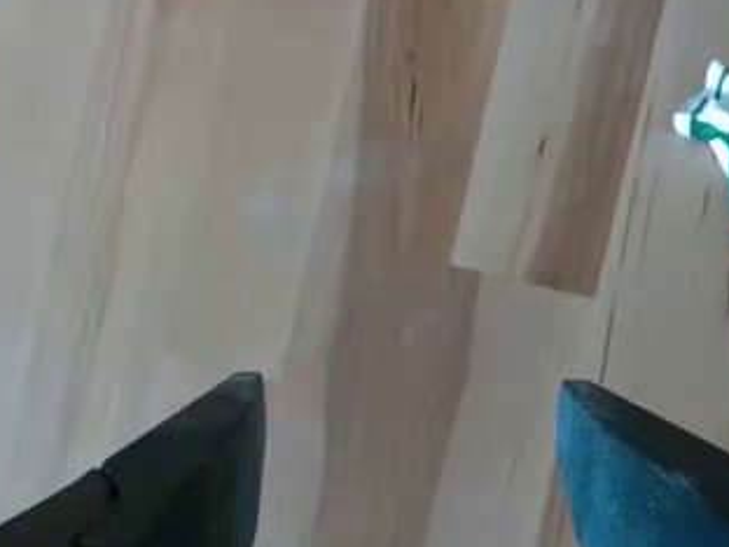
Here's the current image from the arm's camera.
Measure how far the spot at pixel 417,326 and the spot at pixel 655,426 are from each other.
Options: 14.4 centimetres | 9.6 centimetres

14.4 centimetres

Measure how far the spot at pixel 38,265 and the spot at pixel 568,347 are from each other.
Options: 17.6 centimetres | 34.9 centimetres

17.6 centimetres

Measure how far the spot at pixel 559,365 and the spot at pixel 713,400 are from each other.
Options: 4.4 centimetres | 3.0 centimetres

4.4 centimetres

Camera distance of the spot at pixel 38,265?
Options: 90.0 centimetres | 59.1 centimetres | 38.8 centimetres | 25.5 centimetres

25.5 centimetres

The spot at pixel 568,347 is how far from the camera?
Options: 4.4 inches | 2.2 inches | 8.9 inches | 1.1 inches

8.9 inches

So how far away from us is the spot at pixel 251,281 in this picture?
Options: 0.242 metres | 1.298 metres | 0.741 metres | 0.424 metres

0.242 metres

